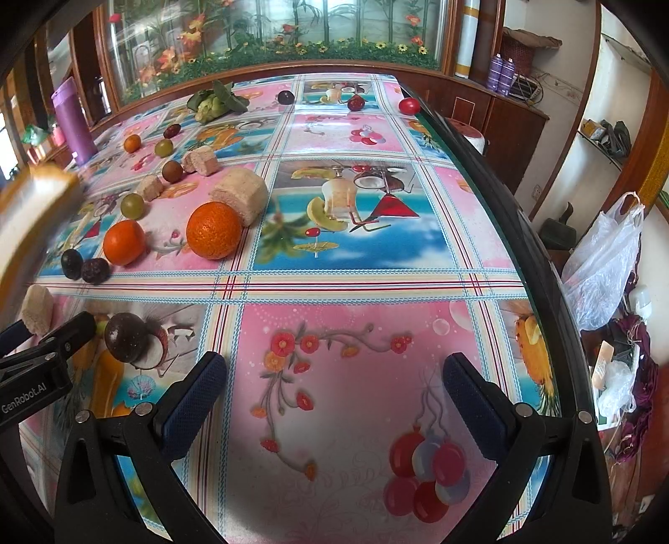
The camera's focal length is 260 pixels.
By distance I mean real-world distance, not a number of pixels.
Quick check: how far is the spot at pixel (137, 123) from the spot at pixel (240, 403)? around 24.9 inches
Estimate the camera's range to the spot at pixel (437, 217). around 6.8 inches
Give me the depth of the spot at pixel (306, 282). around 5.5 inches
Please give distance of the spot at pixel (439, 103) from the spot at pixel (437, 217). around 49.3 inches
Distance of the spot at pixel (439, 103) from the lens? around 38.9 inches
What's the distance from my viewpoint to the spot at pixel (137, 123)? around 14.7 inches
